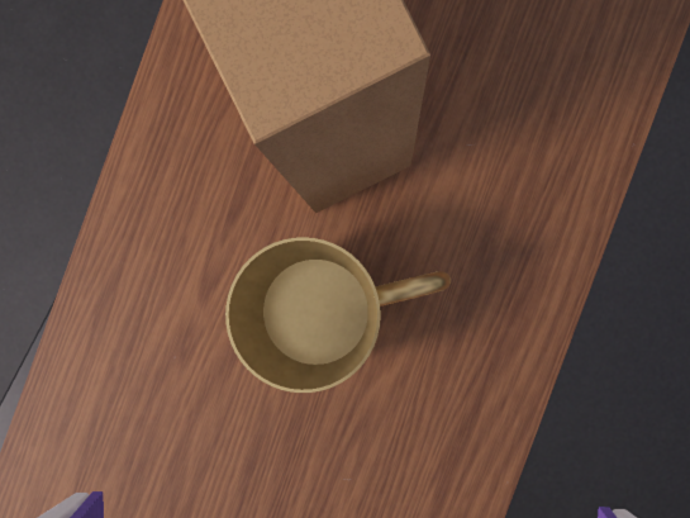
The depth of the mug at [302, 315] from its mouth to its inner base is 6.3 cm.
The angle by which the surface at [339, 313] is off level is 0°.
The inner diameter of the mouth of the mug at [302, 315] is 7.1 cm.
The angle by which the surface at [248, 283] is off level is 85°.
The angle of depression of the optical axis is 86°.
